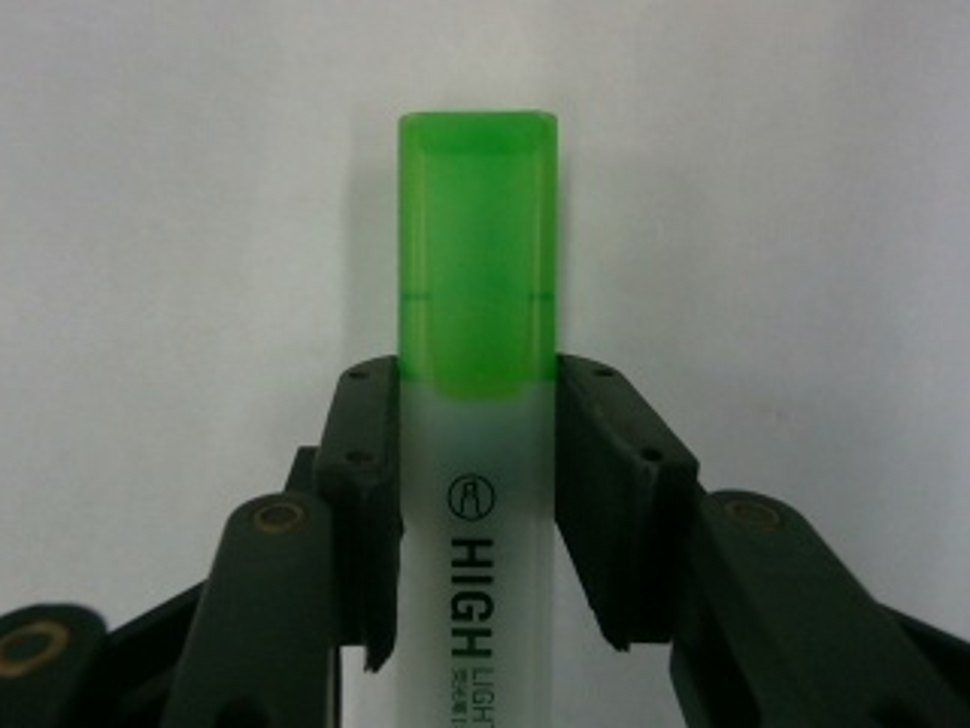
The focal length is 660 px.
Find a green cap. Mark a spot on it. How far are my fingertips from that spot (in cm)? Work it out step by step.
Where the fingertips would meet: pixel (476, 407), depth ≈ 11.4 cm
Green cap: pixel (471, 250), depth ≈ 8.5 cm
Ahead = object depth - fingertip depth = 8.5 - 11.4 = -2.9 cm
Right of the fingertips ≈ -0.3 cm
Down from the fingertips ≈ -2.2 cm
Straight-line distance = √(ahead² + right² + down²) = √((-2.9)² + (-0.3)² + (-2.2)²) = 3.7 cm
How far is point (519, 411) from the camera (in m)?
0.087
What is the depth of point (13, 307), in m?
0.124
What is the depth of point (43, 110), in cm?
12.1
